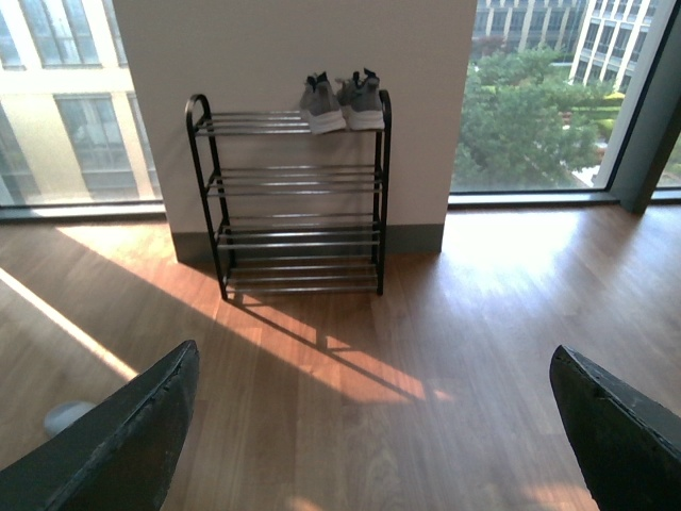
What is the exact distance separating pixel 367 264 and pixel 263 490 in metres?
0.700

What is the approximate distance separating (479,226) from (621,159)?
2.161ft

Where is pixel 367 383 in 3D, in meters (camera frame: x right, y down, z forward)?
(0.061, 0.282, 0.968)

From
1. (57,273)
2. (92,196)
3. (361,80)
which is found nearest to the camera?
(361,80)

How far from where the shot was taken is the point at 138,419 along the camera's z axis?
7.4cm

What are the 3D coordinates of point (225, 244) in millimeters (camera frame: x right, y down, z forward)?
(-355, -50, 1296)

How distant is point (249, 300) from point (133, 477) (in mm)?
1152

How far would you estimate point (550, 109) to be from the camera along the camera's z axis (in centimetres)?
154.1

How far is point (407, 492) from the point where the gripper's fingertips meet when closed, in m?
0.792

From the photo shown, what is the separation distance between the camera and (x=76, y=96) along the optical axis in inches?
55.84

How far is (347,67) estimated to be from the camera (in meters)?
1.064

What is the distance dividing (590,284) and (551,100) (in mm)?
693

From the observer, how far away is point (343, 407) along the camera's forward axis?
91.8 centimetres

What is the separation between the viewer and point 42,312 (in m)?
1.147

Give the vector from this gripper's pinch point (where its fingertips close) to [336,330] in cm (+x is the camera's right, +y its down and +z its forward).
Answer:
(-1.9, 16.0, 100.7)

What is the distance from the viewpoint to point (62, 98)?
1421 millimetres

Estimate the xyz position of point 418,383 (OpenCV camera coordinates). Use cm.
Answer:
(17.8, 28.3, 97.2)

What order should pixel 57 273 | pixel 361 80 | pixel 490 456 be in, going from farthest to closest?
pixel 57 273 → pixel 361 80 → pixel 490 456

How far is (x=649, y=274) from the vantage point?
4.395ft

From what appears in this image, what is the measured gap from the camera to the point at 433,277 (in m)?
1.316

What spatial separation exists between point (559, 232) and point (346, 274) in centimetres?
84.3

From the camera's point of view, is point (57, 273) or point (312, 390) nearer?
point (312, 390)

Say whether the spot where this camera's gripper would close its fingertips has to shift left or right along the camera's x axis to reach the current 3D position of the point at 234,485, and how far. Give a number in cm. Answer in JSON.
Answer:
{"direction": "left", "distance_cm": 20.6}

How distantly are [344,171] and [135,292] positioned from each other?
701 millimetres

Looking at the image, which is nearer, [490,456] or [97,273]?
[490,456]

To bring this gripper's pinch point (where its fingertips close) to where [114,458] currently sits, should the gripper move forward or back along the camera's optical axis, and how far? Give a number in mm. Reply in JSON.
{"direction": "back", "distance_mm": 33}

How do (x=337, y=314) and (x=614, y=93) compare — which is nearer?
(x=337, y=314)
